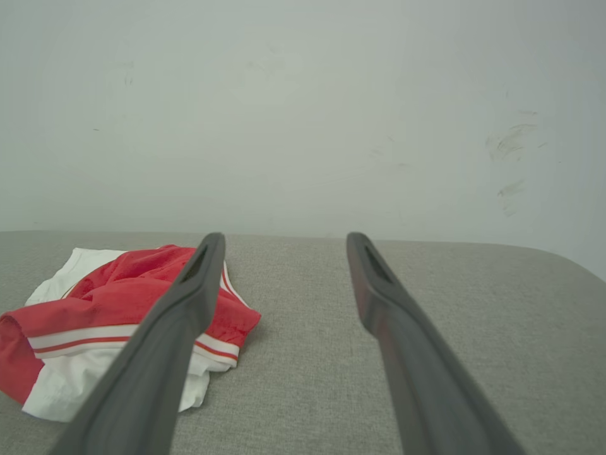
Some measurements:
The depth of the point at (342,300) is 33.4 centimetres.
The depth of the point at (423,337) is 7.0 centimetres.
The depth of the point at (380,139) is 60.2 centimetres.
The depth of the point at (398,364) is 7.0 centimetres.
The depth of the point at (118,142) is 65.1 centimetres.
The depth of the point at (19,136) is 66.7 centimetres.
